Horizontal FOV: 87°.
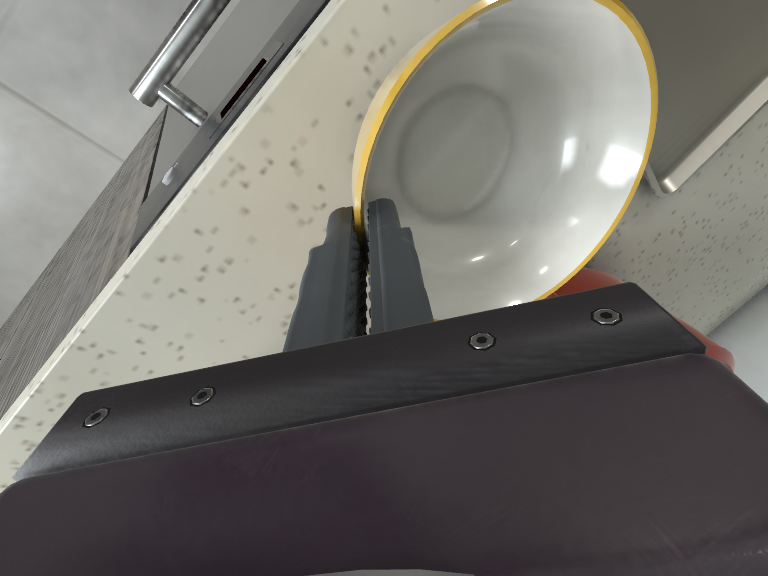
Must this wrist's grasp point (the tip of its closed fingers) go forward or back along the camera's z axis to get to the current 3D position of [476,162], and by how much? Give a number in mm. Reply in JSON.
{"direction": "forward", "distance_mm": 43}

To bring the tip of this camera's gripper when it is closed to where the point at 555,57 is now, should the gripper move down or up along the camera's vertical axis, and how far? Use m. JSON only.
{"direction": "up", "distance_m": 0.080}

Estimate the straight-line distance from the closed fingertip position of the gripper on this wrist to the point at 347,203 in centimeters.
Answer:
8.8

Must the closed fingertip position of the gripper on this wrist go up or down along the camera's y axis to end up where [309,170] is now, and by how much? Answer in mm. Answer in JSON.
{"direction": "up", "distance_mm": 44}

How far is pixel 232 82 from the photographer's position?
39.3 centimetres

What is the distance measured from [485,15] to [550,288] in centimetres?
13.7

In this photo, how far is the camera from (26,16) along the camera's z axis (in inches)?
31.65

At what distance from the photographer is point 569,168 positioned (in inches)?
8.92

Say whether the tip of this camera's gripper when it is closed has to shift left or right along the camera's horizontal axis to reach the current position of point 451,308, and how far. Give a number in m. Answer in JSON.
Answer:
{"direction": "right", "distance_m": 0.044}

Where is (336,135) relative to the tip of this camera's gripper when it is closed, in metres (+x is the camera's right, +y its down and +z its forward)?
(-0.020, -0.063, 0.055)

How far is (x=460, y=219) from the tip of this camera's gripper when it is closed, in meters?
0.080

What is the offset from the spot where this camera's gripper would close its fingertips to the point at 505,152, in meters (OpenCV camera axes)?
(0.076, -0.049, 0.046)

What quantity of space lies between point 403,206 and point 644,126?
0.389ft

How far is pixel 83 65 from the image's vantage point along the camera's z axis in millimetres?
874

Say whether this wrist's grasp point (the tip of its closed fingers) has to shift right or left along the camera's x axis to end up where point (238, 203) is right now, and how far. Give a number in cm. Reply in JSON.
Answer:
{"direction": "left", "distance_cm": 7.8}

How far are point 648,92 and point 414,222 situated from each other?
0.395ft

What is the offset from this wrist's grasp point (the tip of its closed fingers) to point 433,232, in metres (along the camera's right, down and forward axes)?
(0.036, -0.005, 0.052)

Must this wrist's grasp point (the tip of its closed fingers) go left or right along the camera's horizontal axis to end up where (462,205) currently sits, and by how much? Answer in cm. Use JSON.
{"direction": "right", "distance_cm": 5.4}

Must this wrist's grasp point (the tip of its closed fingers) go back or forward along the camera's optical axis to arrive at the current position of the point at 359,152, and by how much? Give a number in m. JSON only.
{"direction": "back", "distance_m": 0.029}

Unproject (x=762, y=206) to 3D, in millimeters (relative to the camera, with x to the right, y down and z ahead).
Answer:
(416, -90, 447)
